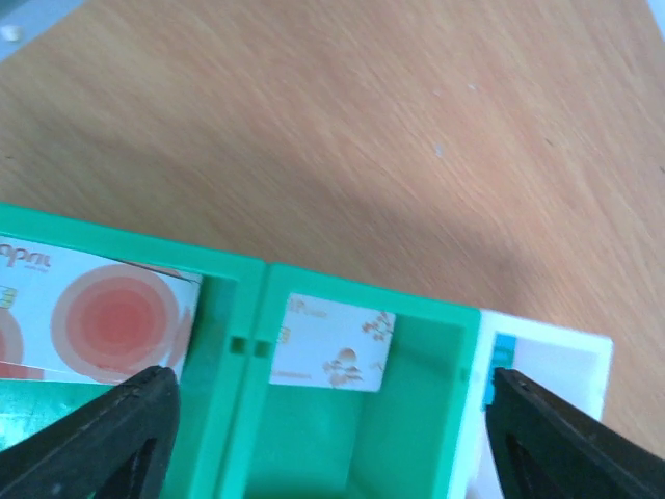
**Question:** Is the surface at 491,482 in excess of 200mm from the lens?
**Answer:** Yes

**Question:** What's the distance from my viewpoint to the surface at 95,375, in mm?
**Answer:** 187mm

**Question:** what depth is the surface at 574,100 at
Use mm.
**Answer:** 363mm

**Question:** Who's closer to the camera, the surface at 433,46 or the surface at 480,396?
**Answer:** The surface at 480,396

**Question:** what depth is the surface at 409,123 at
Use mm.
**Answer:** 287mm

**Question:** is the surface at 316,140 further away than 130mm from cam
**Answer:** Yes

